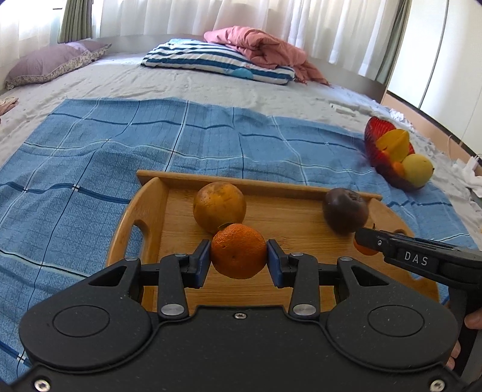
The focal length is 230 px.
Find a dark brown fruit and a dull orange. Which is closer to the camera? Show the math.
Dark brown fruit: at (345, 210), depth ~ 24.7 cm
Dull orange: at (219, 207), depth ~ 20.8 cm
Depths: 20.8 < 24.7
Closer: dull orange
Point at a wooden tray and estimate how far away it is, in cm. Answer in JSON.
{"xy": [150, 207], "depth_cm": 22.0}
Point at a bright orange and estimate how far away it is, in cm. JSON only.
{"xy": [238, 255], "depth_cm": 12.9}
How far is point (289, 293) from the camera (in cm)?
19.5
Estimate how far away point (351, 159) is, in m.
0.46
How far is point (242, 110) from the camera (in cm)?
48.2
